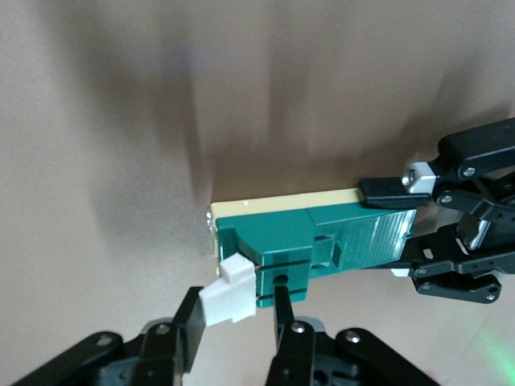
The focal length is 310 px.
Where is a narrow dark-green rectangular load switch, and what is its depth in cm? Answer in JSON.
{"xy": [298, 237], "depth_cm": 16.1}
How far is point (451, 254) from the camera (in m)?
0.200
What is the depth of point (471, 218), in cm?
19.1
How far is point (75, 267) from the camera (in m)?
0.183
